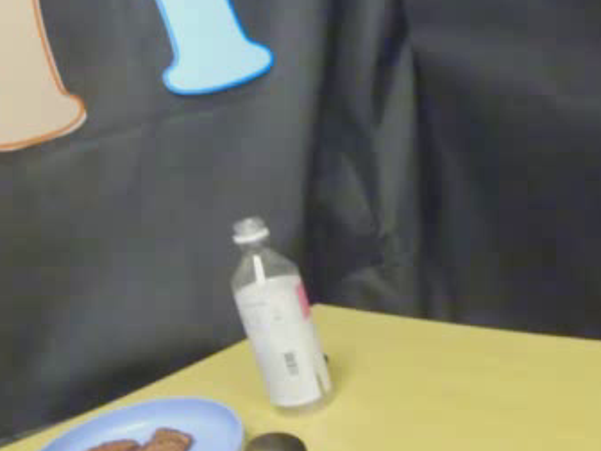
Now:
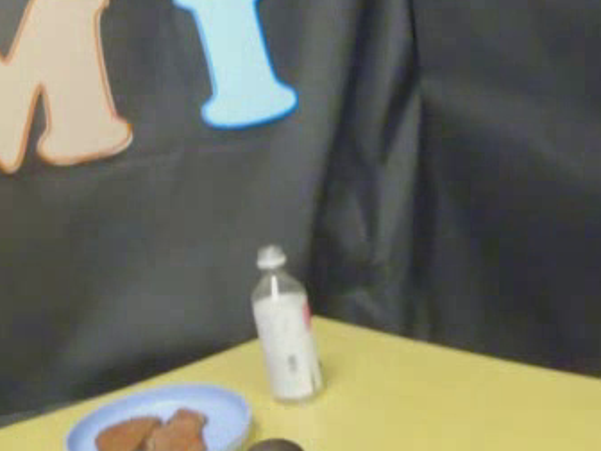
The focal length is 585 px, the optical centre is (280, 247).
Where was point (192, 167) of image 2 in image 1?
[158, 143]
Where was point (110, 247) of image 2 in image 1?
[71, 242]
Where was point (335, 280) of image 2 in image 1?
[337, 260]
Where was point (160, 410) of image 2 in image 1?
[135, 433]
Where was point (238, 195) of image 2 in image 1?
[215, 171]
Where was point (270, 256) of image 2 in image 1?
[250, 230]
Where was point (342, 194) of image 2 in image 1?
[335, 161]
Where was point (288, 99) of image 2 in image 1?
[263, 58]
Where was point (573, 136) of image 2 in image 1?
[584, 79]
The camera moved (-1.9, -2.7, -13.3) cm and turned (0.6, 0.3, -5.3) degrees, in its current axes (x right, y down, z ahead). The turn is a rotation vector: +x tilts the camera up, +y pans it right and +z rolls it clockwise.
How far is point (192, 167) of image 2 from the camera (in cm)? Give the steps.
Same point in image 1: (158, 143)
Lens distortion: too large to triangulate
Depth by eye ≈ 96.6 cm
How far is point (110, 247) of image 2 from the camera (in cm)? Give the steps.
Same point in image 1: (71, 242)
Lens distortion: too large to triangulate
Depth by eye ≈ 89.3 cm
